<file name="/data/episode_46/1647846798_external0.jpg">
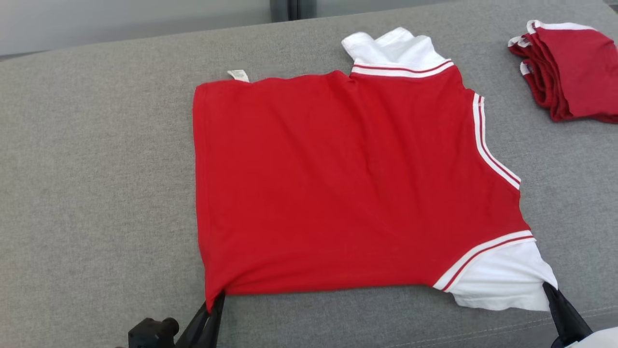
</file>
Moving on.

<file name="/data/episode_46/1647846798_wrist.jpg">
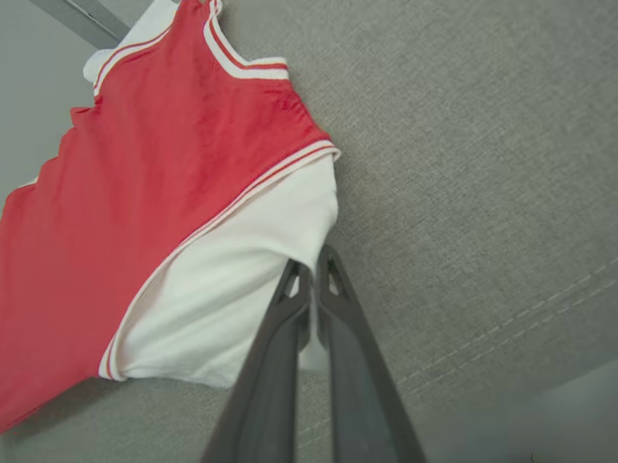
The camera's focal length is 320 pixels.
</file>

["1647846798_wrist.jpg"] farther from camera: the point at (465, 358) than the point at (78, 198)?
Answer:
No
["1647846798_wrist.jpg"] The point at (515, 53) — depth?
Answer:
~13.5 centimetres
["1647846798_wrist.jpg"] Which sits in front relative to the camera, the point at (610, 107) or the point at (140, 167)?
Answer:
The point at (610, 107)
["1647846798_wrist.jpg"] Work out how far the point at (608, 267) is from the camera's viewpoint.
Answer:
~11.5 centimetres
